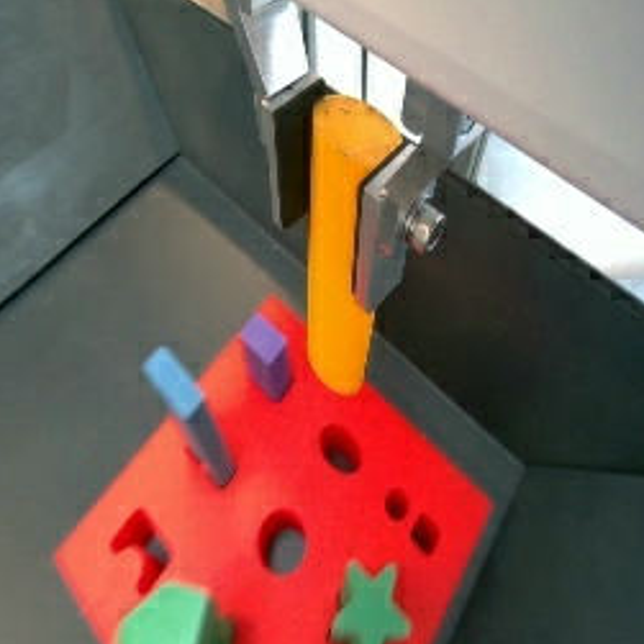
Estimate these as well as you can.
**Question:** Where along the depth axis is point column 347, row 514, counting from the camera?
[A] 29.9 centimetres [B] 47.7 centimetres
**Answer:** A

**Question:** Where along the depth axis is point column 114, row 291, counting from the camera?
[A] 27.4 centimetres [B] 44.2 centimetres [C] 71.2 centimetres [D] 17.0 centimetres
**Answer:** B

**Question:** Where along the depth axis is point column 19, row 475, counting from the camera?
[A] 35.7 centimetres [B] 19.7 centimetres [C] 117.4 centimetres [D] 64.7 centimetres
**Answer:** A

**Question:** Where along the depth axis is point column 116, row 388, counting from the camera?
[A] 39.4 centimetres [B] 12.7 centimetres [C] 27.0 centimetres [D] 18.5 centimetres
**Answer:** A

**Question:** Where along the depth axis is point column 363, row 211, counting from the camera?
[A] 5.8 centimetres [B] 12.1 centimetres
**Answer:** B

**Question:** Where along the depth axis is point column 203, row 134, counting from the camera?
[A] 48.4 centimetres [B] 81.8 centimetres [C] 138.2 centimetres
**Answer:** A

